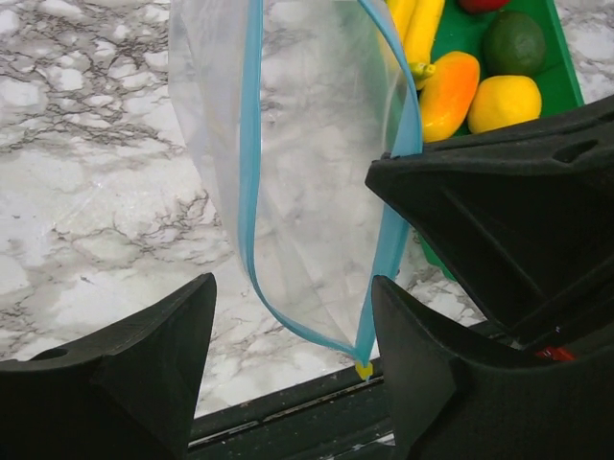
Which vertical edge of the frame is not the closest one to the lemon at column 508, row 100, right or left? -> left
Suppose you stand behind the camera facing the same way. Which shoulder, left or right, is the lemon farther from? -> left
